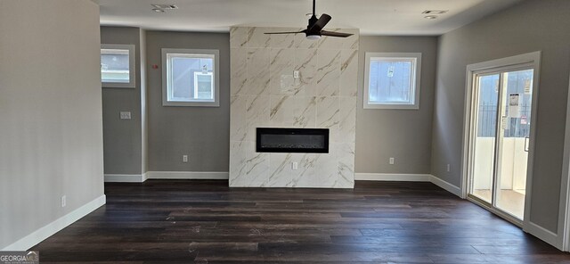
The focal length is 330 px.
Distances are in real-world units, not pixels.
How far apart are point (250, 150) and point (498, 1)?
4.14m

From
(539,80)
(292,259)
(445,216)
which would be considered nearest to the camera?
(292,259)

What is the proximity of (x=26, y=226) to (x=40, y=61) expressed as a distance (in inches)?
64.5

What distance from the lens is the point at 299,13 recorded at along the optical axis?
477cm

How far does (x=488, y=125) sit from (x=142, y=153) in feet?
18.8

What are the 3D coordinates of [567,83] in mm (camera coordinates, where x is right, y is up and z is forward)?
(2854, 490, 3316)

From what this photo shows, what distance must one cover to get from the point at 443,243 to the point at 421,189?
2461 mm

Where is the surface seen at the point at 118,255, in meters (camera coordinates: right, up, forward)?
(-1.57, -1.16, 3.09)

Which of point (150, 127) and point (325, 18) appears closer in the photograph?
point (325, 18)

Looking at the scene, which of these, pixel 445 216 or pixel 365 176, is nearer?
pixel 445 216

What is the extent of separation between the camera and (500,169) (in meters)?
4.51

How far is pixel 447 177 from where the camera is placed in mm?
5789

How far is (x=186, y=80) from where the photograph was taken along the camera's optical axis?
6.25m

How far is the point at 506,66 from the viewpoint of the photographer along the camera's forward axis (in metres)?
4.28

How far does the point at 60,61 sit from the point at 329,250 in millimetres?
3548

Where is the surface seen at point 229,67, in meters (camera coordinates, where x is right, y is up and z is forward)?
(-1.05, 1.22, 6.23)

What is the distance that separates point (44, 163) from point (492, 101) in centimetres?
565

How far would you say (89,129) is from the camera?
13.8ft

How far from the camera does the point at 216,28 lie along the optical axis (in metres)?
5.83

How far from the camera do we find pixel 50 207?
11.6 feet

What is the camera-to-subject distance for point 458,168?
5.43 metres

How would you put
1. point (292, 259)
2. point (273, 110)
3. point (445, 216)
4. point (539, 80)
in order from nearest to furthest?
1. point (292, 259)
2. point (539, 80)
3. point (445, 216)
4. point (273, 110)

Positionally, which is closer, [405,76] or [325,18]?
[325,18]
